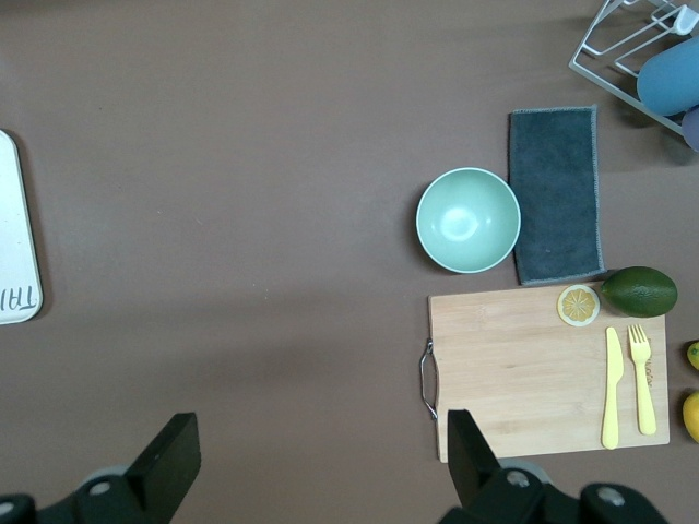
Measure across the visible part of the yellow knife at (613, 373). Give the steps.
True span ≈ 16.8 cm
Edge pixels: (610, 449), (615, 330)
Span in pixels = √((615 - 610)² + (449 - 330)²) = 119 px
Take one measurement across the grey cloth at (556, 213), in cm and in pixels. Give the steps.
True span ≈ 24.0 cm
Edge pixels: (550, 108), (560, 281)
Span in pixels = √((560 - 550)² + (281 - 108)²) = 173 px
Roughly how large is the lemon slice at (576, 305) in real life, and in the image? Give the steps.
True span ≈ 5.8 cm
Edge pixels: (557, 305), (599, 305)
Span in pixels = 599 - 557 = 42 px
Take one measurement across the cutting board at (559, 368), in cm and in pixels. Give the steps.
True span ≈ 32.4 cm
Edge pixels: (437, 377), (665, 362)
Span in pixels = √((665 - 437)² + (377 - 362)²) = 228 px
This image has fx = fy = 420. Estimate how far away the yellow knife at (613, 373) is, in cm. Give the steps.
Depth = focal length × true span / span in pixels = 420 × 16.8 / 119 = 59.3 cm
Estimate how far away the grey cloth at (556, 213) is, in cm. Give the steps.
Depth = focal length × true span / span in pixels = 420 × 24.0 / 173 = 58.3 cm
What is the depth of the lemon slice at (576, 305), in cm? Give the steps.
Depth = focal length × true span / span in pixels = 420 × 5.8 / 42 = 58.0 cm
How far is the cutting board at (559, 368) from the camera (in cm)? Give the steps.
Depth = focal length × true span / span in pixels = 420 × 32.4 / 228 = 59.7 cm
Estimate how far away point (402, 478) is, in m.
0.598
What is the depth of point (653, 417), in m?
0.587
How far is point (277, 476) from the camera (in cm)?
59.5
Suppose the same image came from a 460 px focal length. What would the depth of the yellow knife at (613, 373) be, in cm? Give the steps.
Depth = focal length × true span / span in pixels = 460 × 16.8 / 119 = 64.9 cm
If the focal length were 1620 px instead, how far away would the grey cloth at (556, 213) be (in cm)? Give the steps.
Depth = focal length × true span / span in pixels = 1620 × 24.0 / 173 = 224.7 cm
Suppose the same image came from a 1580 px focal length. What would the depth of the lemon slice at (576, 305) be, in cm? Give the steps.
Depth = focal length × true span / span in pixels = 1580 × 5.8 / 42 = 218.2 cm
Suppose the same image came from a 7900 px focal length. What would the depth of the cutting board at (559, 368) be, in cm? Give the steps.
Depth = focal length × true span / span in pixels = 7900 × 32.4 / 228 = 1122.6 cm
